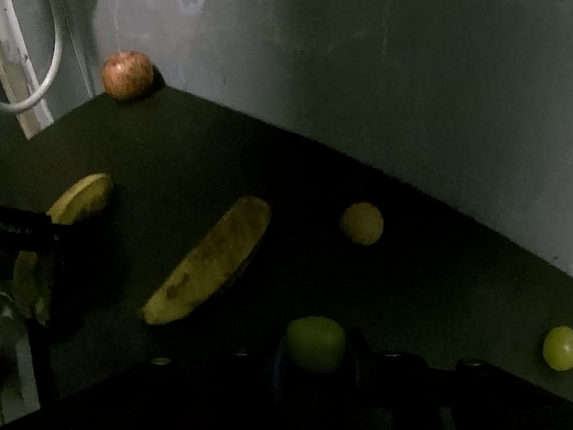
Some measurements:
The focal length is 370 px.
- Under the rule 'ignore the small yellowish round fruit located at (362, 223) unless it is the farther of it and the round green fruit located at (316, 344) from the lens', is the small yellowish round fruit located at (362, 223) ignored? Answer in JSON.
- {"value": "no"}
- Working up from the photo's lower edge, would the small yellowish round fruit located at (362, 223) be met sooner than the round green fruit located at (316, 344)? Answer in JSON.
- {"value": "no"}
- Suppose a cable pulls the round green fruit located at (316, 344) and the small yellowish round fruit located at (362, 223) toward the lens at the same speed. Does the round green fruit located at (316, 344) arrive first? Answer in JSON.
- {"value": "yes"}
